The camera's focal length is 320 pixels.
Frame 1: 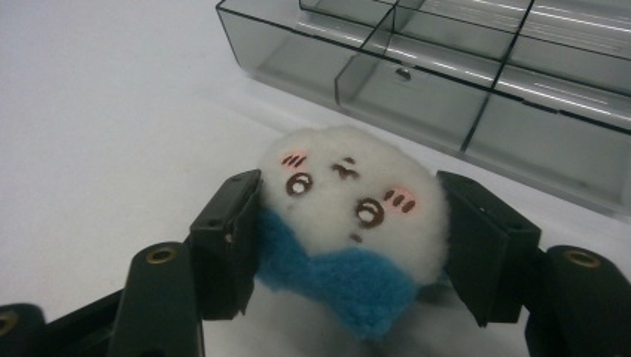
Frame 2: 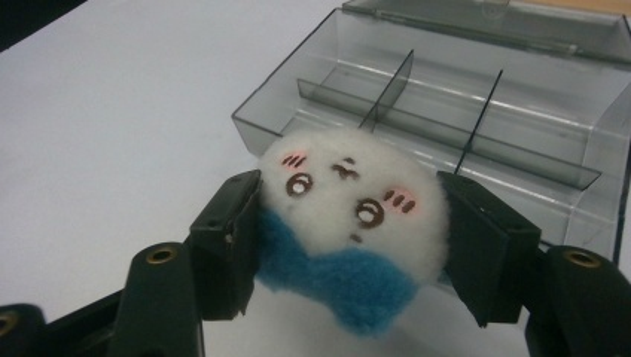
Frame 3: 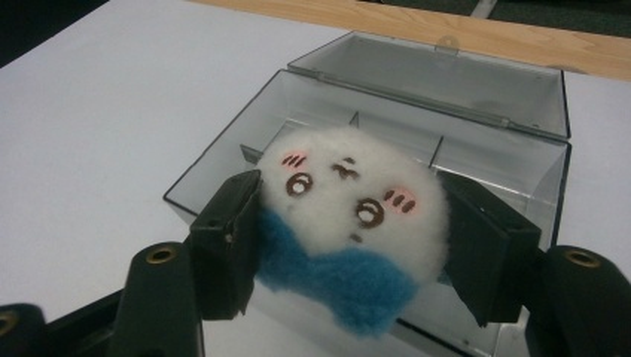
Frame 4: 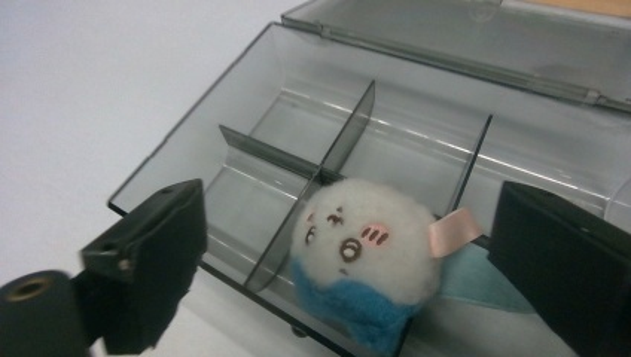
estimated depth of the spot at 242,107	17.7 cm
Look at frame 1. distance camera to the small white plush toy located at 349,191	7.4 cm
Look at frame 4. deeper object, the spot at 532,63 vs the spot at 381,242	The spot at 532,63
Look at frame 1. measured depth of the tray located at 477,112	11.2 cm
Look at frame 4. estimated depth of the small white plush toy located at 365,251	10.5 cm
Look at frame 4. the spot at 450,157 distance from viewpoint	16.8 cm
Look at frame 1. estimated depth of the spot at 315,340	11.2 cm
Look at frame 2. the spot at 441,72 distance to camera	23.0 cm
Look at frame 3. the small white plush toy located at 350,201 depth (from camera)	7.3 cm
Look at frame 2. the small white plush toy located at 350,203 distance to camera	7.3 cm
